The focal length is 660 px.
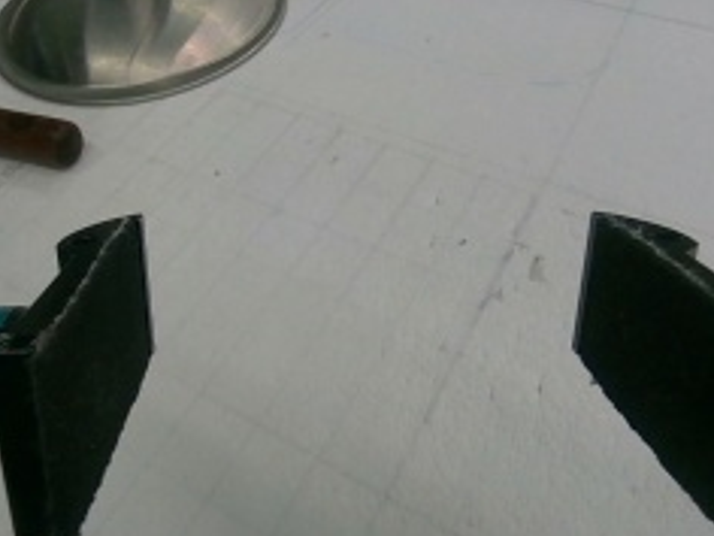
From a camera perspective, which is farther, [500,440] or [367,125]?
[367,125]

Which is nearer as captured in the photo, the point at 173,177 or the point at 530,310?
the point at 530,310

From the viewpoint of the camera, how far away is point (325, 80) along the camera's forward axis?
278 millimetres

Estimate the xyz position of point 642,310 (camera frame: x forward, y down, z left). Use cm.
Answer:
(9.2, 0.5, -3.8)

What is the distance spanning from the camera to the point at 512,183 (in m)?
0.240

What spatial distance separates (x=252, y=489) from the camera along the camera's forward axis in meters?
0.172

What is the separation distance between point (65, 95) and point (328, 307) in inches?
6.30

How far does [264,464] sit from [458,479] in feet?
0.165

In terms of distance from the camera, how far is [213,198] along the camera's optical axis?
236 mm

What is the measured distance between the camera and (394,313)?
206 millimetres

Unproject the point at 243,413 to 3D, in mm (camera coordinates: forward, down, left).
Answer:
(185, 41, 32)

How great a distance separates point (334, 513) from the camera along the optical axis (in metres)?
0.169

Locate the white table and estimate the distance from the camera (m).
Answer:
[500,98], 0.270 m

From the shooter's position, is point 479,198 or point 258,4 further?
point 258,4

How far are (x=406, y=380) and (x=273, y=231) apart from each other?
7.1 cm

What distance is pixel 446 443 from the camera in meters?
0.180

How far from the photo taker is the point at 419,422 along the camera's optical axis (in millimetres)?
184

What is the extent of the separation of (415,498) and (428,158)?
12.5 centimetres
